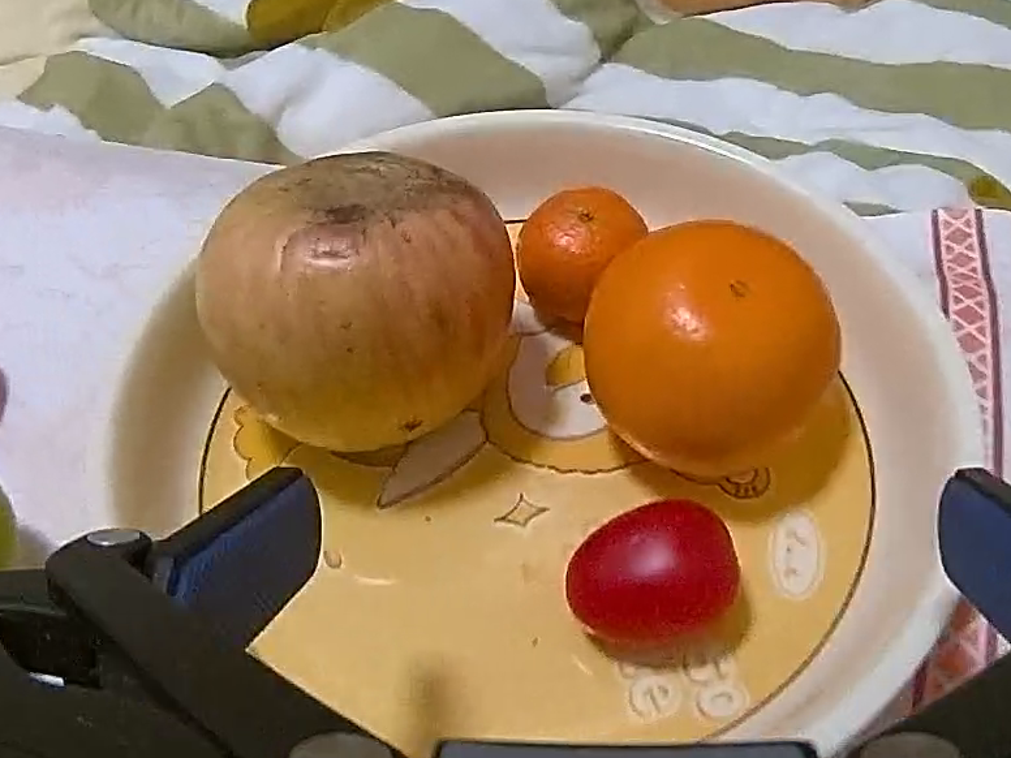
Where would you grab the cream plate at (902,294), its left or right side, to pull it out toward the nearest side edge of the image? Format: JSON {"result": "right"}
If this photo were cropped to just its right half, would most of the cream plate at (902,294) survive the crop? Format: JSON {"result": "yes"}
